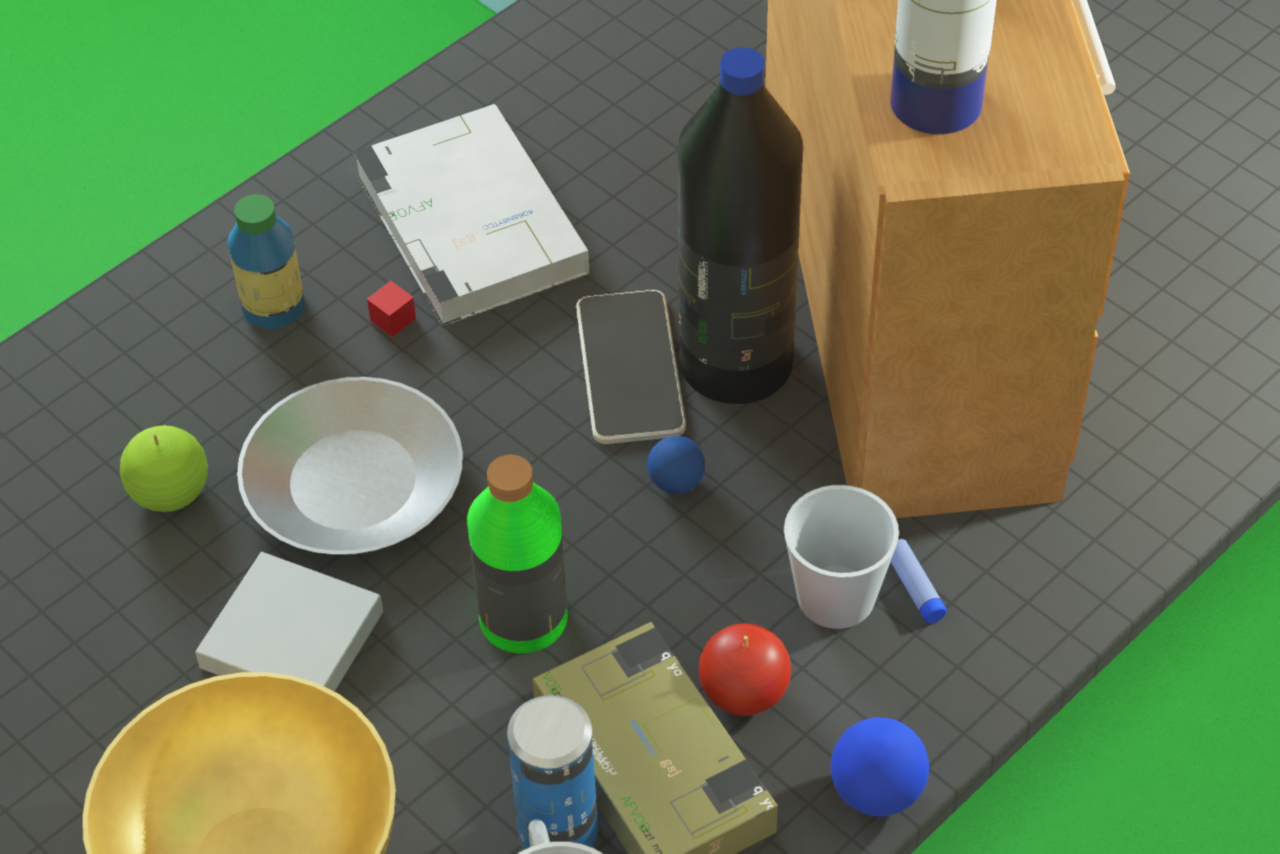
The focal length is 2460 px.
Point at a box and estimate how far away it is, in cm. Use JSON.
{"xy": [290, 624], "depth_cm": 172.9}
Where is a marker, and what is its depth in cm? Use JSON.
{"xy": [917, 583], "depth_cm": 174.8}
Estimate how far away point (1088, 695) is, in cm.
272.7
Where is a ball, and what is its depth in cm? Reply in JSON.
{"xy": [676, 465], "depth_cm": 179.2}
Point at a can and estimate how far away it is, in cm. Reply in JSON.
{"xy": [553, 770], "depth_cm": 153.0}
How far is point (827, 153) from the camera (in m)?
1.76
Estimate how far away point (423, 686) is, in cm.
172.1
